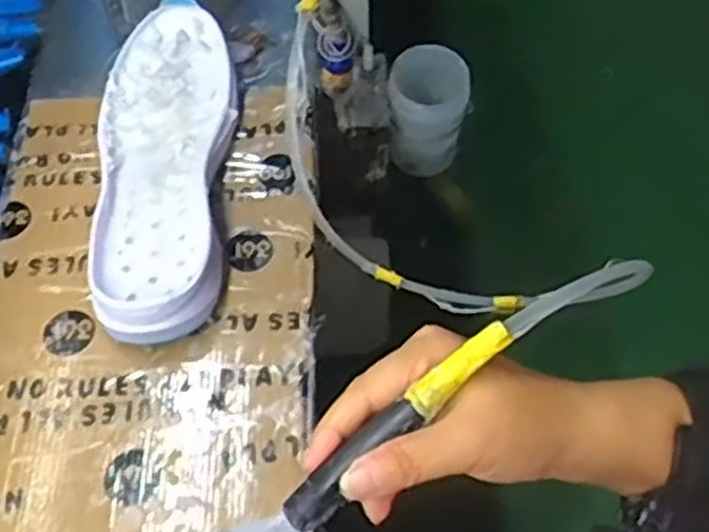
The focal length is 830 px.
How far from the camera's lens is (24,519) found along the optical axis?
52.5 centimetres

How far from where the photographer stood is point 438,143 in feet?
2.591

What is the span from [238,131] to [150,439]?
248 millimetres

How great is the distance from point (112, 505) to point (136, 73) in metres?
0.326

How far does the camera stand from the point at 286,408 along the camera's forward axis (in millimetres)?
557

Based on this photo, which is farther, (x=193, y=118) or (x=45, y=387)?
(x=193, y=118)

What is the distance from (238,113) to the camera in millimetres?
647

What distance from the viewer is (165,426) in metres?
0.551

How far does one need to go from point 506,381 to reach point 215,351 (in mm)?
259

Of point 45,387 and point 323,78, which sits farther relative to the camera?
point 323,78

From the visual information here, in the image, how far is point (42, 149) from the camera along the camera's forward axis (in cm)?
65.8

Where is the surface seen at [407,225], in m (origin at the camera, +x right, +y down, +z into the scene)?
(0.093, -0.073, 1.470)

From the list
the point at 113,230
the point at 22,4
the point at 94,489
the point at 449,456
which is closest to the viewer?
the point at 449,456

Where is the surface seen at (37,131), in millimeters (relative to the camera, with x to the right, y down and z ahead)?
(-258, -110, 666)

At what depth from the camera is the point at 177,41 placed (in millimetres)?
665

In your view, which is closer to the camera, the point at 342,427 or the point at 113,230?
the point at 342,427

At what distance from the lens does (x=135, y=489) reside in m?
0.533

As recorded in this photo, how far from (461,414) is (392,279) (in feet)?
0.853

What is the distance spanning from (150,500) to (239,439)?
0.209ft

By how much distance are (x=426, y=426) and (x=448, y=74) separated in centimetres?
49.4

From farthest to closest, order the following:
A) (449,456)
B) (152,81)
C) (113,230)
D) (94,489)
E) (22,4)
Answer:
(22,4)
(152,81)
(113,230)
(94,489)
(449,456)

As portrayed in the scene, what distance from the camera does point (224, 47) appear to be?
0.662 metres

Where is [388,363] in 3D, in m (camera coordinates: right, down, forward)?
(0.015, 0.042, 0.370)
